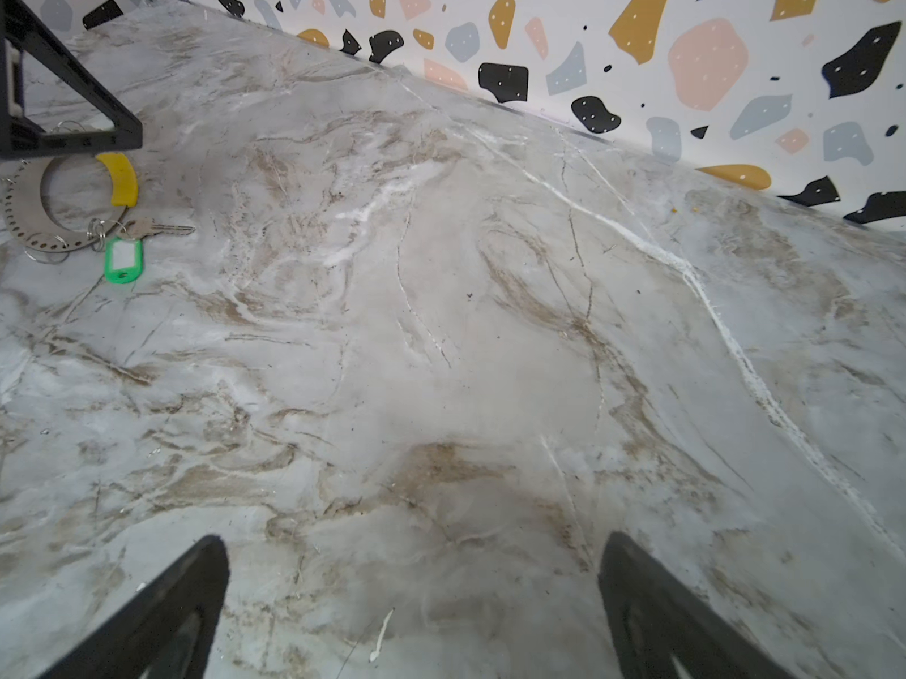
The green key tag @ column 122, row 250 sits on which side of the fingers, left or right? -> Left, judging by the image.
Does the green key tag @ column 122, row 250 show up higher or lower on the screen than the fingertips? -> The green key tag @ column 122, row 250 is higher in the camera image.
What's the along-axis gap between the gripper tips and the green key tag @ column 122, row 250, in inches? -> 8.4in forward.
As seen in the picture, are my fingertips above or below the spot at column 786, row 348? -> The fingertips appear below the spot at column 786, row 348 in the picture.
